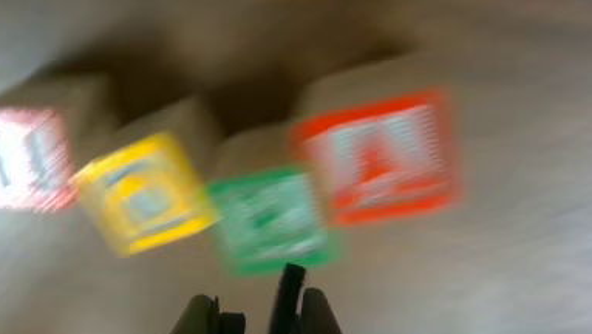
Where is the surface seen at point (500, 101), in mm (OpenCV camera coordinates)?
(54, -18, 142)

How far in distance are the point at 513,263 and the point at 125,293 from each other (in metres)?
0.140

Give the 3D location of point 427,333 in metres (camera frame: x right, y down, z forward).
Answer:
(0.044, 0.057, 0.185)

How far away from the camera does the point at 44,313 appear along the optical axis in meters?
0.212

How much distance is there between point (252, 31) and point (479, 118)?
67mm

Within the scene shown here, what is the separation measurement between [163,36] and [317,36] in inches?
1.80

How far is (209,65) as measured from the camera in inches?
5.80

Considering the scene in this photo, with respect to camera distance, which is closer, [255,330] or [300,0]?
[300,0]

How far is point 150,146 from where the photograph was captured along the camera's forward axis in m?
0.129

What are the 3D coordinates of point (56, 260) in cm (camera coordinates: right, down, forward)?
(-9.8, 3.8, 19.5)

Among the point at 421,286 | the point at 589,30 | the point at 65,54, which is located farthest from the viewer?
the point at 421,286

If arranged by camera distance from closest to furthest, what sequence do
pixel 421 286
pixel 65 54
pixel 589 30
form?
pixel 589 30
pixel 65 54
pixel 421 286

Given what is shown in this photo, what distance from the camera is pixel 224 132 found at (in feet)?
0.515

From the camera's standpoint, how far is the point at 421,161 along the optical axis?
12.1 cm

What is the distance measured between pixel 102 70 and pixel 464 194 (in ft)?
0.384

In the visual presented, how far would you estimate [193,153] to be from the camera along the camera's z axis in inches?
5.56

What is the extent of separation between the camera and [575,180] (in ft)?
0.494

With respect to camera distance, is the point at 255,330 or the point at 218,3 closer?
the point at 218,3

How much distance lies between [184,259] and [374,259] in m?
0.068

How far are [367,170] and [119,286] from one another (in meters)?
0.124

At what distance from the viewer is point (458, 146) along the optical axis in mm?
150

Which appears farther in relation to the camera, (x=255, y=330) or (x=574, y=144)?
(x=255, y=330)

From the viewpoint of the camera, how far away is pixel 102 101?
15.6 centimetres
